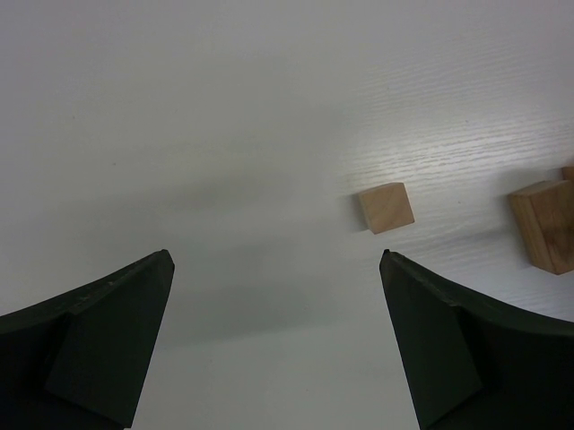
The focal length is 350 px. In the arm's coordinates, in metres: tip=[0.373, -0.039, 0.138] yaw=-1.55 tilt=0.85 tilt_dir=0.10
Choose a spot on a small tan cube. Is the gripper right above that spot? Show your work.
Small tan cube: at (387, 207)
Where the gripper would land: (295, 235)
Error right in the picture ≈ 0.066 m
Error up in the picture ≈ 0.022 m
Picture right, in the arm's axes = (cos(yaw), sin(yaw)) = (cos(-1.55), sin(-1.55)) = (0.021, -1.000)
Picture up, in the arm's axes = (-sin(yaw), cos(yaw)) = (1.000, 0.021)
Move = error right * picture right + error up * picture up = 0.066 * (0.021, -1.000) + 0.022 * (1.000, 0.021) = (0.023, -0.066) m
Target = tip + move = (0.373, -0.039) + (0.023, -0.066) = (0.396, -0.105) m
Distance to move = sqrt(0.023^2 + (-0.066)^2) = 0.070 m
Lined up (within 0.02 m)? 0.070 >= 0.02, so no
